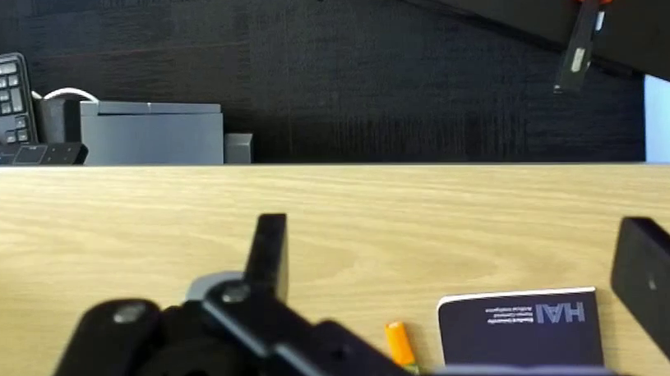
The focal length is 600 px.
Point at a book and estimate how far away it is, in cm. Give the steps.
Pixel: (519, 331)
Edges: (440, 336), (600, 326)
Apparent size = sqrt((600 - 440)^2 + (336 - 326)^2) = 160 px
Actual size ≈ 13.5 cm
Distance = focal length * actual size / apparent size = 600 * 13.5 / 160 = 50.6 cm
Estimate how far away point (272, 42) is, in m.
1.43
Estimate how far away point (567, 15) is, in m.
0.51
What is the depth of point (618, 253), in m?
0.16
